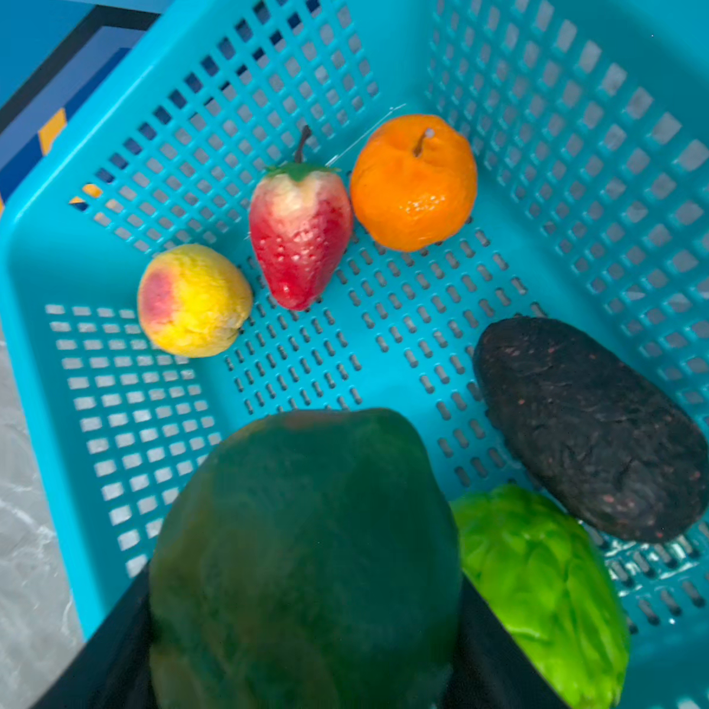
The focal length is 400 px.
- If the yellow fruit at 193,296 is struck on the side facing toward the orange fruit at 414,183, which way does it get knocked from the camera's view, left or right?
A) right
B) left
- B
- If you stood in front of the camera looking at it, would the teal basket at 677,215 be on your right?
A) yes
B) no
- B
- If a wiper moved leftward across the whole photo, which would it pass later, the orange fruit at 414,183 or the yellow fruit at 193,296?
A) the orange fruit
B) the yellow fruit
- B
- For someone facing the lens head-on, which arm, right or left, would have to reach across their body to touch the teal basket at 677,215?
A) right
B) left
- A
